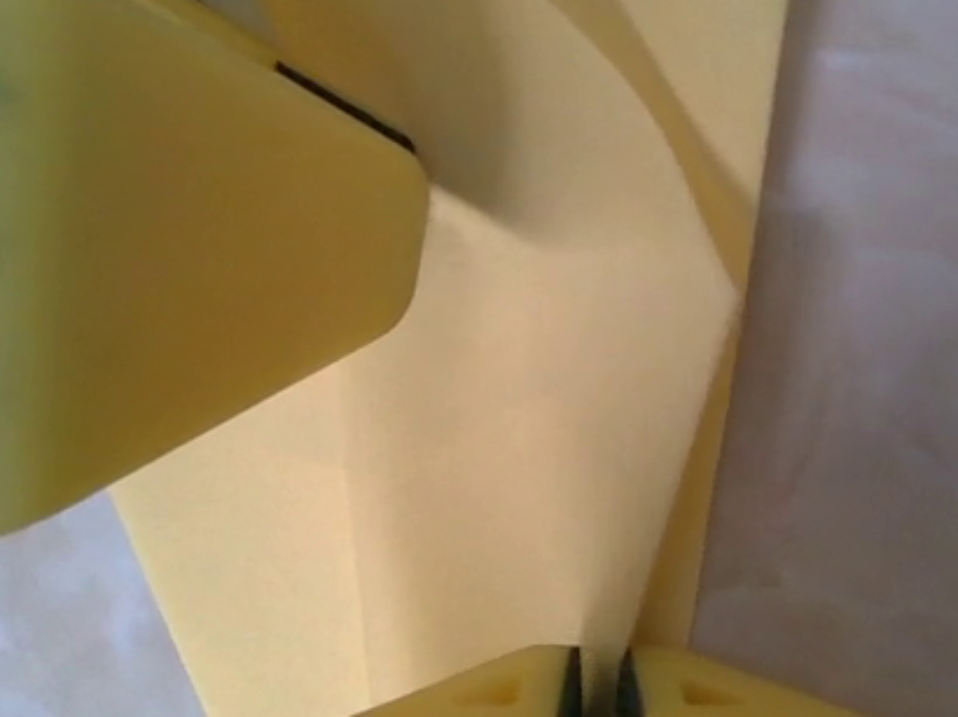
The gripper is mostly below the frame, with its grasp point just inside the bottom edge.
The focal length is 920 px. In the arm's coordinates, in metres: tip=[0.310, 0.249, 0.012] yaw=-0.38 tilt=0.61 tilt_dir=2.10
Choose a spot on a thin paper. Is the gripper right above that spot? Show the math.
Thin paper: at (529, 428)
Where the gripper would land: (604, 691)
Offset right in the picture ~ -0.010 m
Offset up in the picture ~ 0.026 m
Picture right, in the arm's axes = (cos(yaw), sin(yaw)) = (cos(-0.38), sin(-0.38)) = (0.929, -0.371)
Picture up, in the arm's axes = (-sin(yaw), cos(yaw)) = (0.371, 0.929)
Move = offset right * picture right + offset up * picture up = -0.010 * (0.929, -0.371) + 0.026 * (0.371, 0.929) = (0.000, 0.028) m
Target = tip + move = (0.310, 0.249) + (0.000, 0.028) = (0.310, 0.277) m
Length of the move = sqrt(0.000**2 + 0.028**2) = 0.028 m
Lined up (within 0.02 m)? 0.028 >= 0.02, so no
